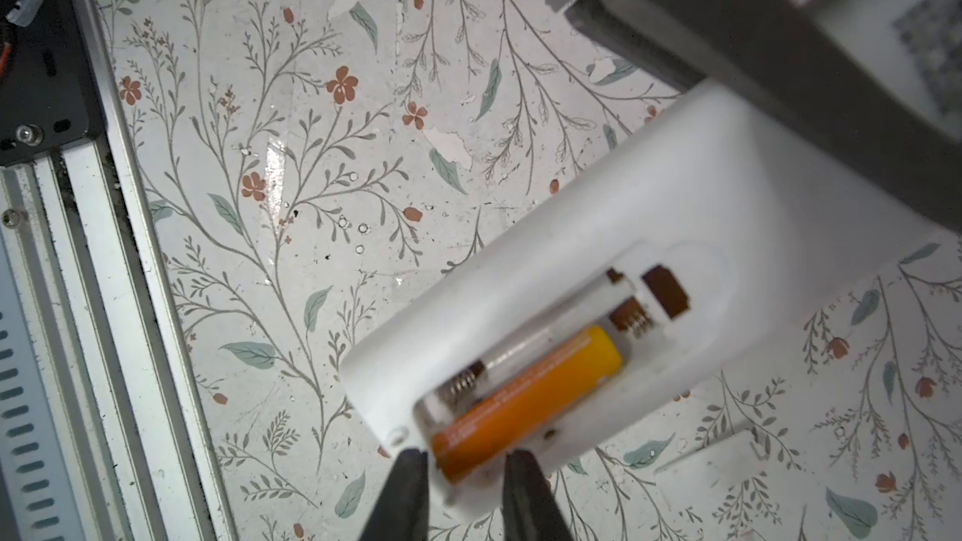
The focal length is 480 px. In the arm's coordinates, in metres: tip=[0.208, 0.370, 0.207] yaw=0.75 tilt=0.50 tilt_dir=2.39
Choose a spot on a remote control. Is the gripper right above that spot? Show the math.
Remote control: pixel (600, 219)
Going straight down, the gripper lands at: (463, 460)
Offset right in the image ≈ 0.027 m
Offset up in the image ≈ 0.047 m
Image right, in the arm's axes = (cos(yaw), sin(yaw)) = (cos(0.75), sin(0.75)) = (0.732, 0.682)
Image up, in the arm's axes = (-sin(yaw), cos(yaw)) = (-0.682, 0.732)
Move = offset right * image right + offset up * image up = 0.027 * (0.732, 0.682) + 0.047 * (-0.682, 0.732) = (-0.012, 0.053) m
New position = tip + move = (0.208, 0.370) + (-0.012, 0.053) = (0.196, 0.423) m
Length of the move = sqrt((-0.012)^2 + 0.053^2) = 0.054 m
Lined up (within 0.02 m)? 0.054 >= 0.02, so no
